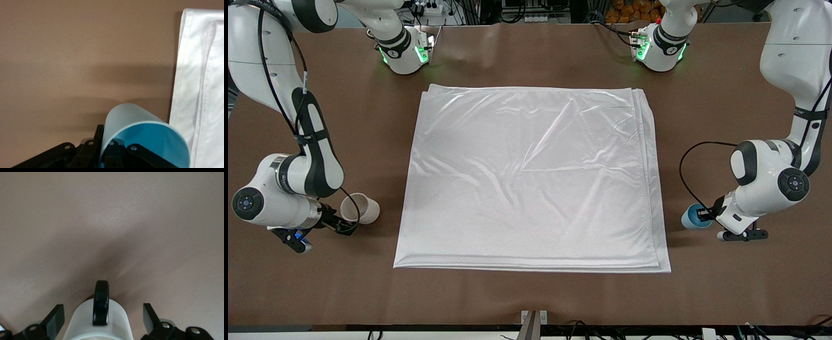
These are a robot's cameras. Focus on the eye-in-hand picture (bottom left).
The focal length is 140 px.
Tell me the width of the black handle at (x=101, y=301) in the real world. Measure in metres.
0.017 metres
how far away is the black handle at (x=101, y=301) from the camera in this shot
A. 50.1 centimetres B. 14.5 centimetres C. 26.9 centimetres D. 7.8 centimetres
B.
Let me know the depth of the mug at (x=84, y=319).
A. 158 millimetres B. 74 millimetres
A.
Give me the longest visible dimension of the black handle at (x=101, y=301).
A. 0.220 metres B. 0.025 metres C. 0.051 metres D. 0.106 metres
C.
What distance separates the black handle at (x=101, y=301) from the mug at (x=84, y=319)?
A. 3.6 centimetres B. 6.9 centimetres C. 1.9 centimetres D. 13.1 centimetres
A.
